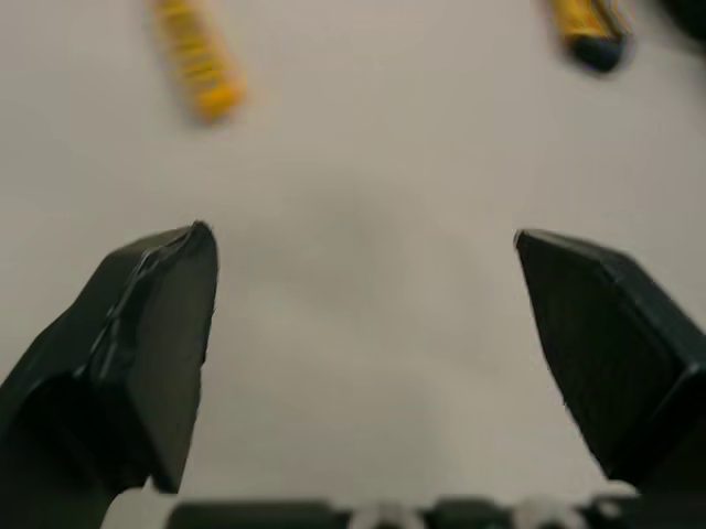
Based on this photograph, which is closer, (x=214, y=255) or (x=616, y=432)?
(x=616, y=432)

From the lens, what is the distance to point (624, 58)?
0.761 feet

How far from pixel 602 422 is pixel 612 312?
18 mm

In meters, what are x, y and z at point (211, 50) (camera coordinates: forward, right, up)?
(0.190, -0.063, 0.095)

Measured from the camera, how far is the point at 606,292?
0.219ft

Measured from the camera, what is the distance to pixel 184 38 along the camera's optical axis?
0.637 feet

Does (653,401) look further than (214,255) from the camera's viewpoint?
No

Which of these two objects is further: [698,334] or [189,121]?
[189,121]

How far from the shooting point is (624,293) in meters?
0.064

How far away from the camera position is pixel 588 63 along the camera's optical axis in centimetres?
23.5

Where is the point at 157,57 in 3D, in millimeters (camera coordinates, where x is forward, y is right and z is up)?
(188, -86, 90)

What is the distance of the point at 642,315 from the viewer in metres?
0.061

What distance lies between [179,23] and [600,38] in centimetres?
22.1

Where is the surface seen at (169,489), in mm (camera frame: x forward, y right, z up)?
(66, -28, -35)

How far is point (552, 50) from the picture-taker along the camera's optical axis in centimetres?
23.9

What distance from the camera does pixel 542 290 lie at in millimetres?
89

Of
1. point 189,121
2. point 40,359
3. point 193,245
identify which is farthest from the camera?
point 189,121

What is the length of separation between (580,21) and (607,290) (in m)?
0.247

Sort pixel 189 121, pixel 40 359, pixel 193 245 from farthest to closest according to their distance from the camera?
pixel 189 121 → pixel 193 245 → pixel 40 359

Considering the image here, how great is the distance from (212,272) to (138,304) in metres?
0.033

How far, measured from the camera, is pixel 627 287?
0.213ft

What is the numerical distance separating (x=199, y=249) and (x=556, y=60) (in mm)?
233
